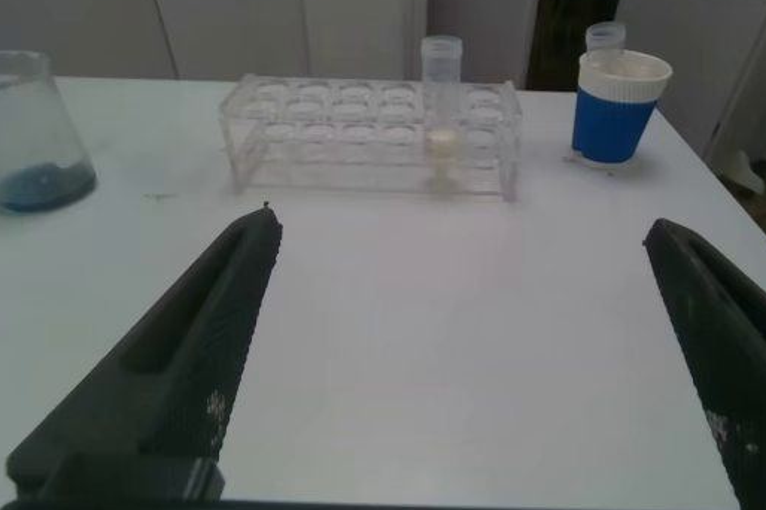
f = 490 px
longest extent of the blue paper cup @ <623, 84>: 9.9 centimeters
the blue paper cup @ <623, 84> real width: 6.2 centimeters
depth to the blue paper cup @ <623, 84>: 39.5 centimeters
